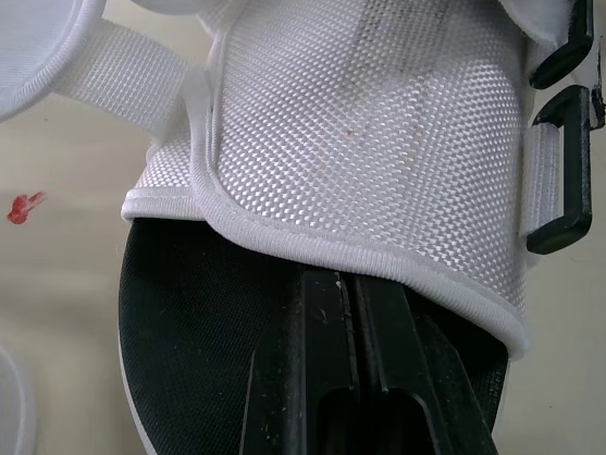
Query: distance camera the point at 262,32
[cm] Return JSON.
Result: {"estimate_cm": 11.2}
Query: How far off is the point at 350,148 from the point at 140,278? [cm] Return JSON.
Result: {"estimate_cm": 5.8}
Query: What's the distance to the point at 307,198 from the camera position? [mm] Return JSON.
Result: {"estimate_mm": 79}
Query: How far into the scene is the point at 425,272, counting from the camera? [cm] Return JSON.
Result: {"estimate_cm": 7.3}
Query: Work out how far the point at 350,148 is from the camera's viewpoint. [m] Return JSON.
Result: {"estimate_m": 0.084}
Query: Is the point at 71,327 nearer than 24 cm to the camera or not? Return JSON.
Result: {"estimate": true}
